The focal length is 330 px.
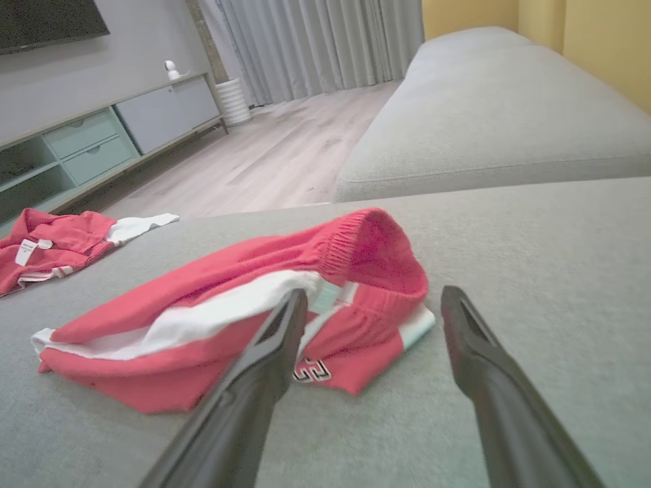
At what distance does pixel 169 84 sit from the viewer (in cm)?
254.2

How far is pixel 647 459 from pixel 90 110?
2536 mm

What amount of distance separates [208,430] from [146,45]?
134.50 inches

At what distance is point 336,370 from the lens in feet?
0.604

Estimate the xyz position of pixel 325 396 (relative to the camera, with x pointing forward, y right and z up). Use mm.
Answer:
(188, 0, -88)

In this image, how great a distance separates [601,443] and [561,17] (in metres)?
1.604

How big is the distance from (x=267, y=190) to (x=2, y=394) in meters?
1.431

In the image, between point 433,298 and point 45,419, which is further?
point 45,419

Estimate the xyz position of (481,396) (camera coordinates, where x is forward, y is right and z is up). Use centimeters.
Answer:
(6.9, 3.5, -3.5)

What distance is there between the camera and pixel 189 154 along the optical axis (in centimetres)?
281.3

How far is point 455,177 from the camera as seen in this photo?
0.514m

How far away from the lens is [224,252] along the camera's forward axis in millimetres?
252

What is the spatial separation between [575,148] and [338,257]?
46.5 cm

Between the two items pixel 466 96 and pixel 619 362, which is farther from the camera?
pixel 466 96

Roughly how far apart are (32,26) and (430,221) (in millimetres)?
2710

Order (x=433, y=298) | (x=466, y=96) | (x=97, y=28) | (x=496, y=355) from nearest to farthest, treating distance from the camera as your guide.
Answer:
1. (x=496, y=355)
2. (x=433, y=298)
3. (x=466, y=96)
4. (x=97, y=28)

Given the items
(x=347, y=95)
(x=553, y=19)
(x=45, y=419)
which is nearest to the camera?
(x=45, y=419)

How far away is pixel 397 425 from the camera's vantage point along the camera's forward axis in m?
0.162

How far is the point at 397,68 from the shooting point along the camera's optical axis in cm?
332.2

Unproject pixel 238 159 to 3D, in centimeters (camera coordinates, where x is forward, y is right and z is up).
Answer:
(229.8, -55.5, 54.1)

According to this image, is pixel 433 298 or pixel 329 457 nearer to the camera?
pixel 329 457

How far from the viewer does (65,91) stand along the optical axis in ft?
7.435

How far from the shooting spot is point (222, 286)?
0.683 feet
